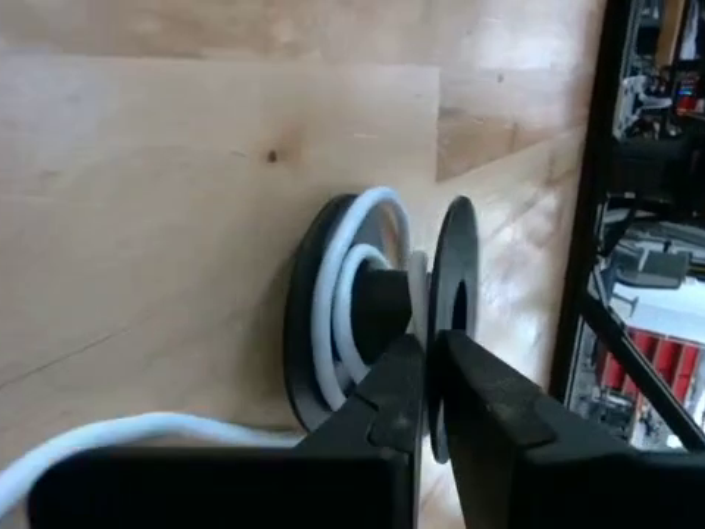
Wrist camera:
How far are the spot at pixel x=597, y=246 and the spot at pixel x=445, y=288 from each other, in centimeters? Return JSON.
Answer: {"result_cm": 42.7}
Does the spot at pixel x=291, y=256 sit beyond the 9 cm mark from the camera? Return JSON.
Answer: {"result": true}
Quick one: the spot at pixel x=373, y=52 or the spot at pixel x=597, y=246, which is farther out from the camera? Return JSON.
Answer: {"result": "spot at pixel x=597, y=246"}
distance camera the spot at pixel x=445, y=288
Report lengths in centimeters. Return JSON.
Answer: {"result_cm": 11.6}
